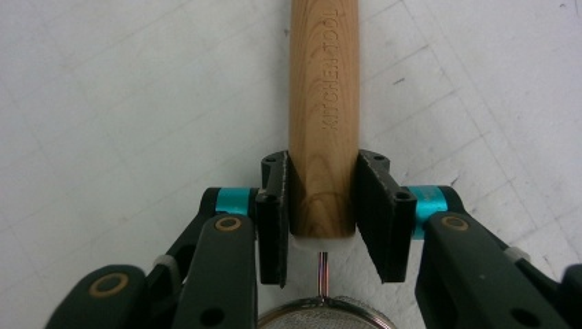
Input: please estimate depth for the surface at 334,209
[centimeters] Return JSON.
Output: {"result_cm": 8.4}
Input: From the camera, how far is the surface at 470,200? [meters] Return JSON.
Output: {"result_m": 0.106}
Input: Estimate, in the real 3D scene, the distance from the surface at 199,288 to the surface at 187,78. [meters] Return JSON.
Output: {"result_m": 0.080}
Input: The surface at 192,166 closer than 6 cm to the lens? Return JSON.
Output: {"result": false}
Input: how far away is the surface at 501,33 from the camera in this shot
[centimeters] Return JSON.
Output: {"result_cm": 10.7}
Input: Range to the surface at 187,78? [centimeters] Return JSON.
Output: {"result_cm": 10.7}
